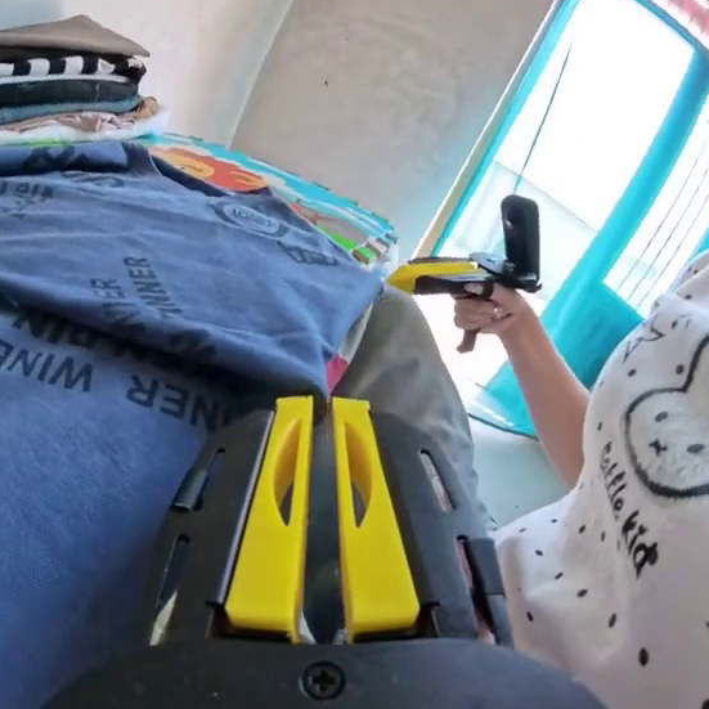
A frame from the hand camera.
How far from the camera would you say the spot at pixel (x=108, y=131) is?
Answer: From the look of it, the spot at pixel (x=108, y=131) is 0.687 m from the camera.
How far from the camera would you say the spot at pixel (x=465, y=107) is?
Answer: From the look of it, the spot at pixel (x=465, y=107) is 1.591 m from the camera.
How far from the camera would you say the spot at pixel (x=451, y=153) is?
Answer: From the look of it, the spot at pixel (x=451, y=153) is 1.708 m from the camera.
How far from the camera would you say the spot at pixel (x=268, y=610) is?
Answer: From the look of it, the spot at pixel (x=268, y=610) is 0.056 m from the camera.
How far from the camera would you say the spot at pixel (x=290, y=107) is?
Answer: From the look of it, the spot at pixel (x=290, y=107) is 1.794 m from the camera.
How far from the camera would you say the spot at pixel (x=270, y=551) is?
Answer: From the look of it, the spot at pixel (x=270, y=551) is 0.067 m from the camera.
